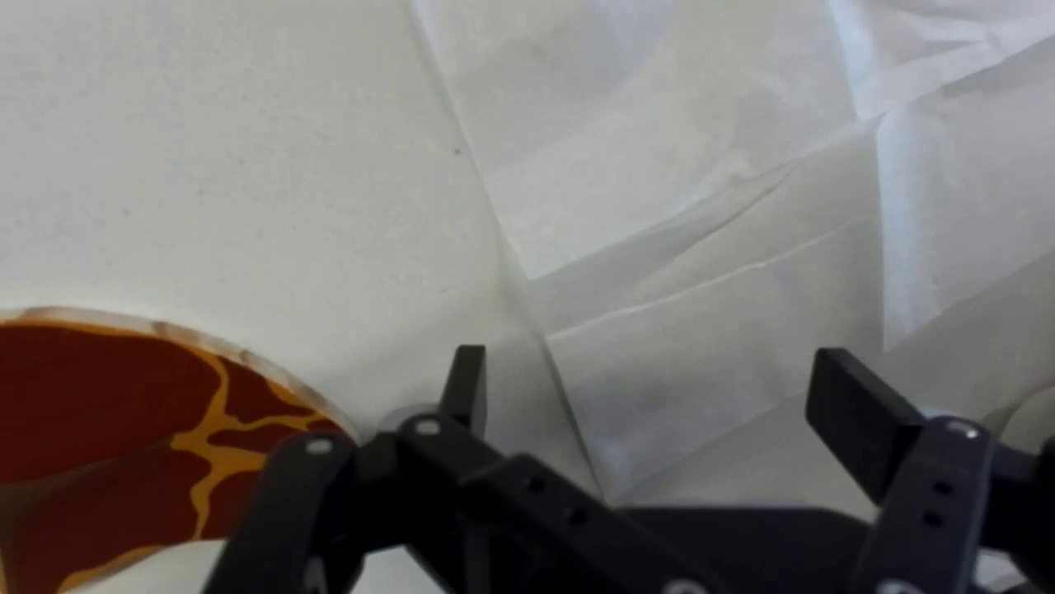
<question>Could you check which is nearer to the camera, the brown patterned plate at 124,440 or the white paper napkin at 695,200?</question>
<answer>The brown patterned plate</answer>
